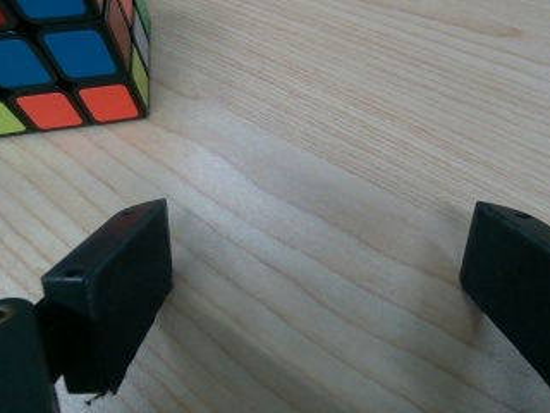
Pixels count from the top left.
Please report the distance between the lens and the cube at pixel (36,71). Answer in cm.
10.4 cm.
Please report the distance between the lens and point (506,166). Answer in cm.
11.7 cm.
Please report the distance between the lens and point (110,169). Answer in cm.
11.9 cm.
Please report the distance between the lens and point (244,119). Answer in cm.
12.7 cm.
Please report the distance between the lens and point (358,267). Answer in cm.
10.2 cm.
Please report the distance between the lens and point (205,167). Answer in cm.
11.8 cm.
